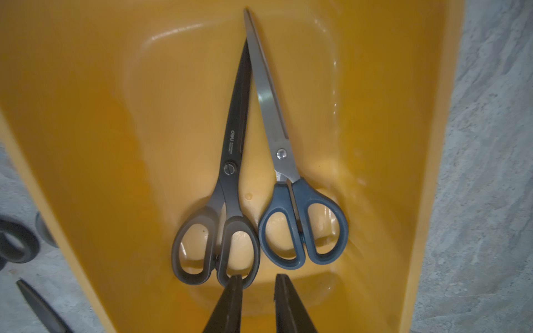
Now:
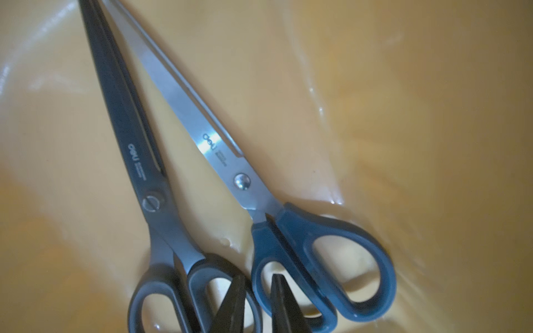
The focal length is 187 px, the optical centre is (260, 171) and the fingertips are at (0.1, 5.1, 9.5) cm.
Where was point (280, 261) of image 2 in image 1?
[284, 212]
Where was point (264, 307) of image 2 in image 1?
[262, 246]
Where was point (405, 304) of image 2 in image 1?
[349, 261]
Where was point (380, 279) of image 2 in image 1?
[337, 240]
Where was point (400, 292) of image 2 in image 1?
[347, 252]
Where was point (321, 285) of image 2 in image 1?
[305, 234]
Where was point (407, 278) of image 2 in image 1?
[353, 241]
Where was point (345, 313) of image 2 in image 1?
[311, 257]
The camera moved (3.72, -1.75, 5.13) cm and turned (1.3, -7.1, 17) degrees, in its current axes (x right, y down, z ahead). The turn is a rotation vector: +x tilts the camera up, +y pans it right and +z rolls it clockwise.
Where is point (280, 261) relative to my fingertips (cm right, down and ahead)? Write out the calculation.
In image 1: (284, 212)
Lens distortion: small
Corrected for the turn = (284, 212) rotated by (-1.3, 7.1, -17) degrees = (320, 205)
Shift in y = 205 - 261 = -56 px
Pixels from centre = 205 - 171 = 34 px
Depth = (focal length · move down - pixels from centre · move ahead) / shift = (187 · (-1.75) - 34 · 5.13) / (-56) = (-327.25 - 174.42) / (-56) = -501.67 / (-56) = 9.0 cm
Right of the camera ≈ 0.9 cm
Down from the camera ≈ 4.0 cm
Offset = (right, down, depth) - fingertips = (0.9, 4.0, 9.0) - (0.1, 5.1, 9.5) = (0.8, -1.1, -0.5) cm
If I closed now, would that point be between the fingertips? maybe
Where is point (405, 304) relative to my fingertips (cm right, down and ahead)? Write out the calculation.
In image 1: (349, 261)
Lens distortion: small
Corrected for the turn = (349, 261) rotated by (-1.3, 7.1, -17) degrees = (406, 237)
Shift in y = 237 - 304 = -67 px
Pixels from centre = 237 - 171 = 66 px
Depth = (focal length · move down - pixels from centre · move ahead) / shift = (187 · (-1.75) - 66 · 5.13) / (-67) = (-327.25 - 338.58) / (-67) = -665.83 / (-67) = 9.9 cm
Right of the camera ≈ 7.8 cm
Down from the camera ≈ 6.6 cm
Offset = (right, down, depth) - fingertips = (7.8, 6.6, 9.9) - (0.1, 5.1, 9.5) = (7.7, 1.5, 0.4) cm
If I closed now, would that point be between the fingertips? no
